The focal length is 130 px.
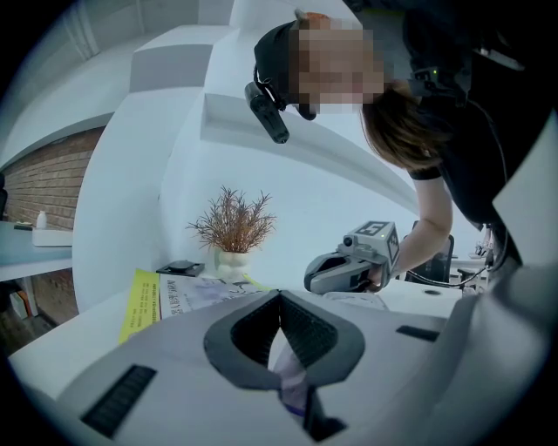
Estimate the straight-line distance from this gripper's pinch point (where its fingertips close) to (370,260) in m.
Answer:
0.15

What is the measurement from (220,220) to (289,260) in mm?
409

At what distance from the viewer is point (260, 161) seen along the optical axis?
0.62 metres

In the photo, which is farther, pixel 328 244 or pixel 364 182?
pixel 364 182

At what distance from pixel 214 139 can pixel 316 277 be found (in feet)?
2.37

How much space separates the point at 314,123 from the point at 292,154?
0.20 meters

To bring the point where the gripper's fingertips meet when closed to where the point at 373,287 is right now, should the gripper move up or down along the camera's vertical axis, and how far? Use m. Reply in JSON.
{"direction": "down", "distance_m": 0.055}

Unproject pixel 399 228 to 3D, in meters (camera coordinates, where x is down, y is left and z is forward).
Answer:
(0.045, -1.231, 1.054)

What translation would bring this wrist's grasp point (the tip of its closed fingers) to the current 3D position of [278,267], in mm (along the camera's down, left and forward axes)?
(160, 6, 512)

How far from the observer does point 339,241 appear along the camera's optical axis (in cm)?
75.8

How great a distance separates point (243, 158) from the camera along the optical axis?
594 millimetres

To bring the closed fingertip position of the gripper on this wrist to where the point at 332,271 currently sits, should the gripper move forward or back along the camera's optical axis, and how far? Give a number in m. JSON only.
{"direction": "forward", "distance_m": 0.063}

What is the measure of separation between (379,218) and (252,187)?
1014 millimetres

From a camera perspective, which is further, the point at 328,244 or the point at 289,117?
the point at 328,244

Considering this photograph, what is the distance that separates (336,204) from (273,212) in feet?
1.33

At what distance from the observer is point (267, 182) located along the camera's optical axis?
2.056 feet

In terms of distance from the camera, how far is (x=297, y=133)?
65.2 cm

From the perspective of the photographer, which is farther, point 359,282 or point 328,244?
point 328,244

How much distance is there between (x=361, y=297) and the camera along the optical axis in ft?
0.44

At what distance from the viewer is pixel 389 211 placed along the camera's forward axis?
3.237 feet

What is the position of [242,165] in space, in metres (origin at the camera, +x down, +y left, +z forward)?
(-0.281, 0.170, 0.591)

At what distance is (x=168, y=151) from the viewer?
0.31 metres

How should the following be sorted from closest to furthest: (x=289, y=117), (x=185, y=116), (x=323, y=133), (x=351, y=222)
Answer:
(x=185, y=116) → (x=289, y=117) → (x=323, y=133) → (x=351, y=222)

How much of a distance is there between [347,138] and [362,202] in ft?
1.49

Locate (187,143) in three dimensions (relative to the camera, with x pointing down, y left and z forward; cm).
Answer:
(-32.4, 35.9, 41.4)

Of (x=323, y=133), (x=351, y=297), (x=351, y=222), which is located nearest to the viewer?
(x=351, y=297)

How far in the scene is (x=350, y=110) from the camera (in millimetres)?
659
